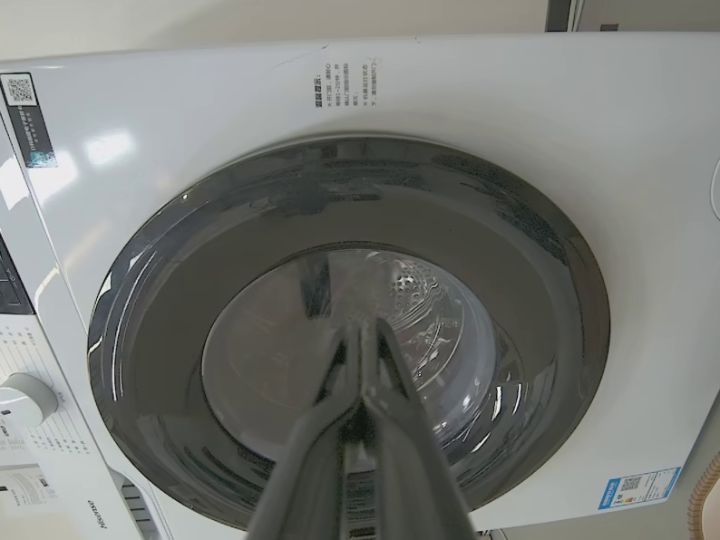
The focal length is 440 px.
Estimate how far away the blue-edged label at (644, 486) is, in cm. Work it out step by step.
True size ≈ 9.8 cm
Edge pixels: (602, 495), (674, 481)
Size in pixels = √((674 − 602)² + (495 − 481)²) = 73 px
Distance from the camera = focal length × true size / size in pixels = 440 × 9.8 / 73 = 59.1 cm
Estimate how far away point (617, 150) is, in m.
0.348
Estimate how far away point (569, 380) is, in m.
0.423
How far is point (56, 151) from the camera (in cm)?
32.0
